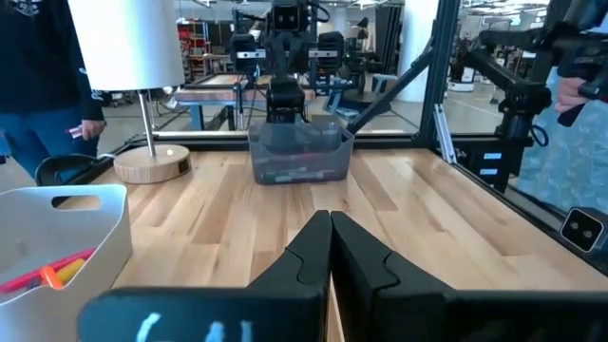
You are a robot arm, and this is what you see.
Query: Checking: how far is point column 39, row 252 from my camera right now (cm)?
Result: Roughly 36.1 cm.
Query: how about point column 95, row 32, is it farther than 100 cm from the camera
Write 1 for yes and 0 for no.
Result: 0
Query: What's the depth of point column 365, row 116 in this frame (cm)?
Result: Roughly 73.1 cm.
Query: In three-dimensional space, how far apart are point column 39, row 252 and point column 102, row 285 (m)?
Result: Roughly 0.131 m.
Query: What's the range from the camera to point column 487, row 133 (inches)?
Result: Roughly 32.9 in.
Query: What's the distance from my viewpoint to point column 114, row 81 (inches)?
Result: Roughly 19.4 in.
